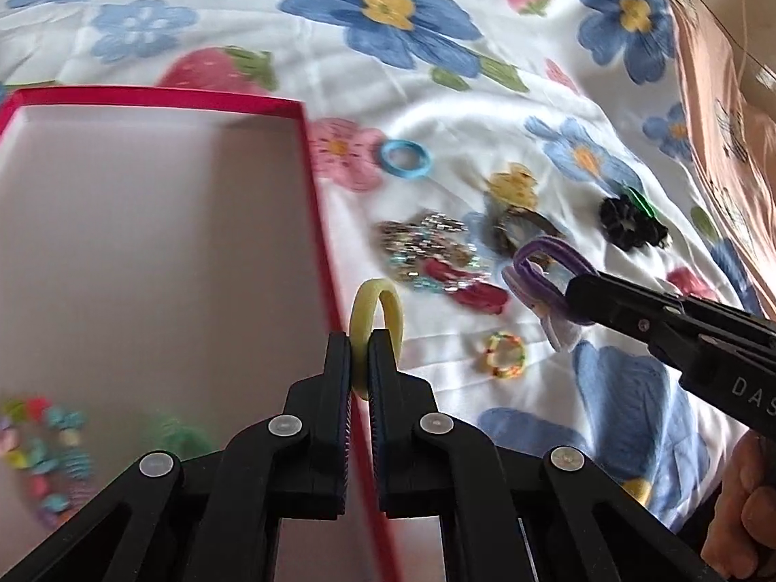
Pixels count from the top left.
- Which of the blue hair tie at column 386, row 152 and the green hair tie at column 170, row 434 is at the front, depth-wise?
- the green hair tie
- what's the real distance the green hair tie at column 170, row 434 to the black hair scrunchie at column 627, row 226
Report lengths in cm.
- 41.9 centimeters
